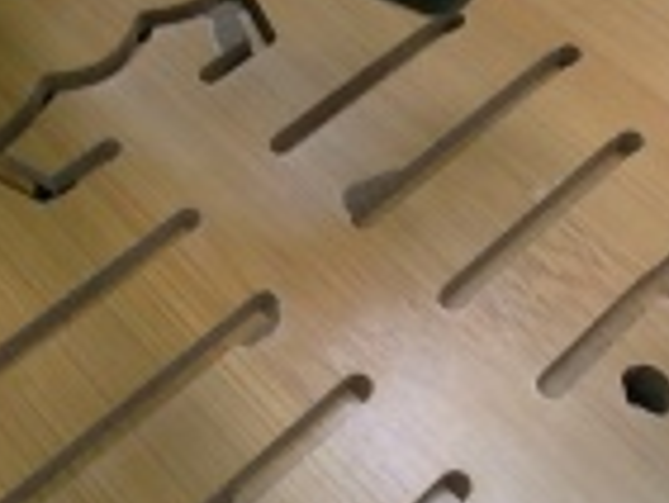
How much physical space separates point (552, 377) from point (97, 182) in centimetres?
6.1

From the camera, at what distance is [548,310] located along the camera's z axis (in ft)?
0.403

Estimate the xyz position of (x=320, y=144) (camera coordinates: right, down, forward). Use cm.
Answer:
(-0.2, -1.4, 13.4)

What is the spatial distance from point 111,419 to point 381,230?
0.039 meters

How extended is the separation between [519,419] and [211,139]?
5.3 centimetres

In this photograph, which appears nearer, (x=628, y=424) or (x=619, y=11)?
(x=628, y=424)

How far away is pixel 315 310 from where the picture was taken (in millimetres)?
123

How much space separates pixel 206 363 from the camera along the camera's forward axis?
0.394 feet

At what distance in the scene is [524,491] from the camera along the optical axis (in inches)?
4.47

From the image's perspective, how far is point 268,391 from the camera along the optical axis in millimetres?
119

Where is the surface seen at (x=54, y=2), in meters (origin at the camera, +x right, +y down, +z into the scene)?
(-0.040, -0.036, 0.145)

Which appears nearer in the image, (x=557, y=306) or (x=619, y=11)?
(x=557, y=306)

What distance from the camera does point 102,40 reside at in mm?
142

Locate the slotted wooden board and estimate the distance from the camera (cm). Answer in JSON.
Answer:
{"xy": [334, 329], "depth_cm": 12.2}

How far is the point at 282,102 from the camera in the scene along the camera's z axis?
137mm

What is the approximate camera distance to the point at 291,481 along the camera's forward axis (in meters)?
0.114

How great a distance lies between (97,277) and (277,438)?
0.030 meters
